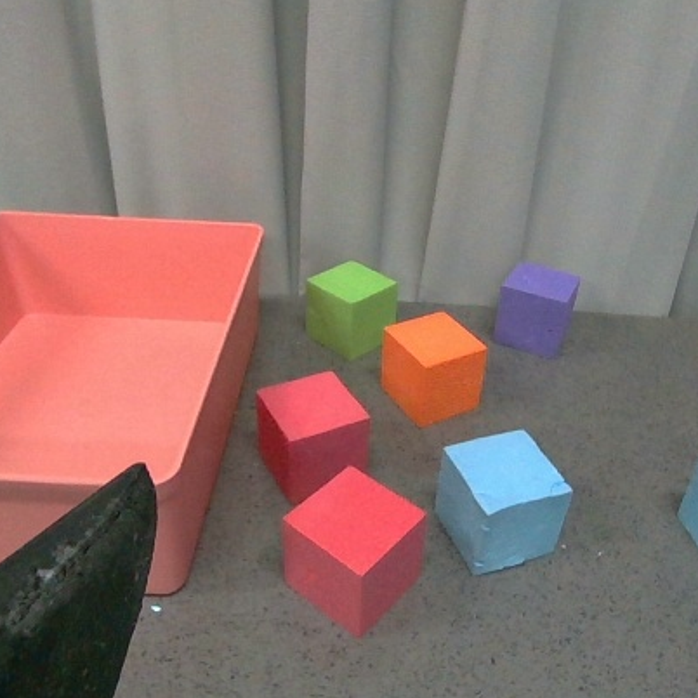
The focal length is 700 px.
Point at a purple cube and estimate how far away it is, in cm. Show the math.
Location: (537, 292)
Opposite edges: (523, 349), (546, 266)
Span in pixels = √((546 - 523)² + (349 - 266)²) = 86 px
True span ≈ 8.3 cm
Depth = focal length × true span / span in pixels = 700 × 8.3 / 86 = 67.6 cm
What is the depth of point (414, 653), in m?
0.389
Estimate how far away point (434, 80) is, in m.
0.621
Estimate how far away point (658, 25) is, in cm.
57.8
